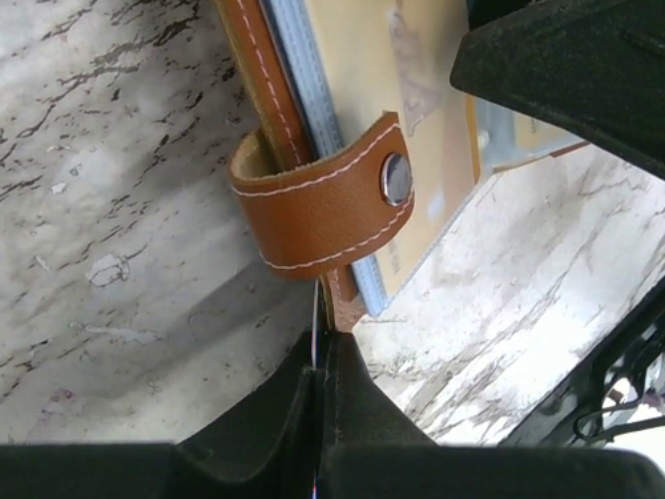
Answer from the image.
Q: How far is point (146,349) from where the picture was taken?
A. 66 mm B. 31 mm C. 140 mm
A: C
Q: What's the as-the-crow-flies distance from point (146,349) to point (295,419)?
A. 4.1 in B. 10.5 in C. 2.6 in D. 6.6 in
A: C
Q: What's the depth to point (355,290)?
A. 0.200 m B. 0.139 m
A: B
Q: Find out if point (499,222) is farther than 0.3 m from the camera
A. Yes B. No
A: B
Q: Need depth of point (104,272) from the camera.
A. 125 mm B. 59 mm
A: A
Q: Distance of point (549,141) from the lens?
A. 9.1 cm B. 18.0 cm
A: B
